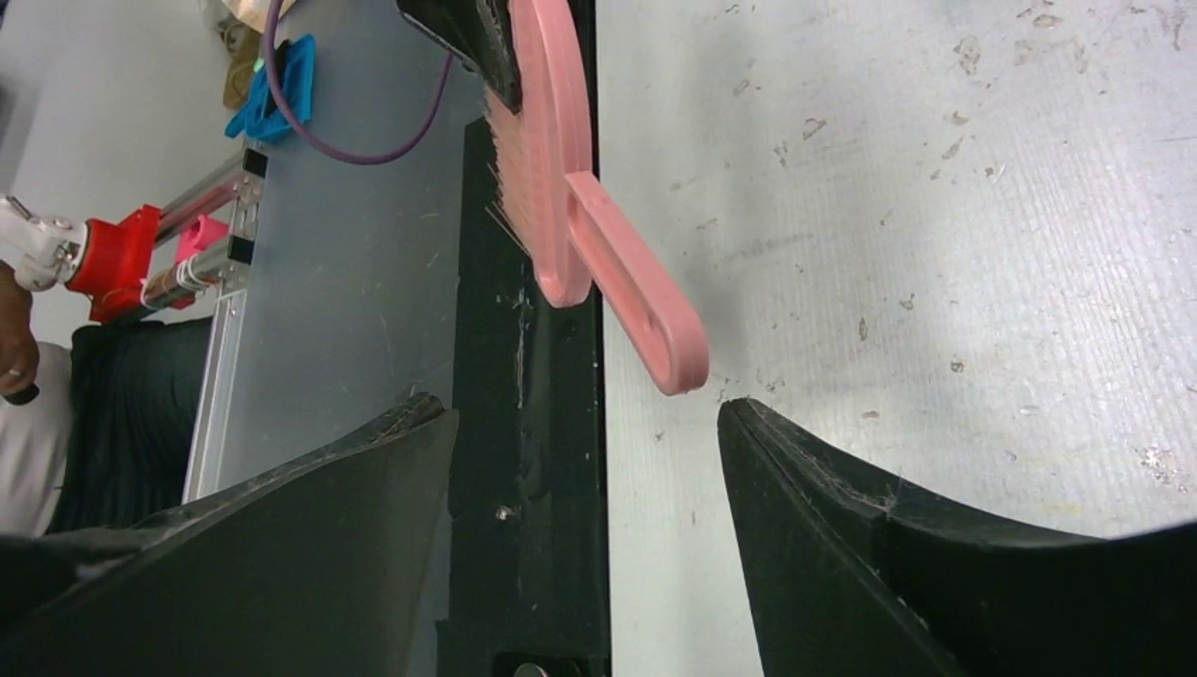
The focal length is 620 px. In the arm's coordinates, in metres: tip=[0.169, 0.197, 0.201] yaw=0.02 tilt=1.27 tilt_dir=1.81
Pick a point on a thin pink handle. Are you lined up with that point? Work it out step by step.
Thin pink handle: at (654, 310)
Where the gripper would land if it went straight down: (816, 477)
Offset right in the image ≈ 0.024 m, after correcting for the viewing angle (in raw pixels, the point is left of the landing spot)
Offset up in the image ≈ 0.019 m
Image right, in the arm's axes = (cos(yaw), sin(yaw)) = (cos(0.02), sin(0.02)) = (1.000, 0.020)
Image up, in the arm's axes = (-sin(yaw), cos(yaw)) = (-0.020, 1.000)
Move = offset right * image right + offset up * image up = 0.024 * (1.000, 0.020) + 0.019 * (-0.020, 1.000) = (0.024, 0.019) m
Goal = tip + move = (0.169, 0.197) + (0.024, 0.019) = (0.193, 0.216) m
Length of the move = sqrt(0.024^2 + 0.019^2) = 0.031 m
Lined up (within 0.02 m)? 0.031 >= 0.02, so no
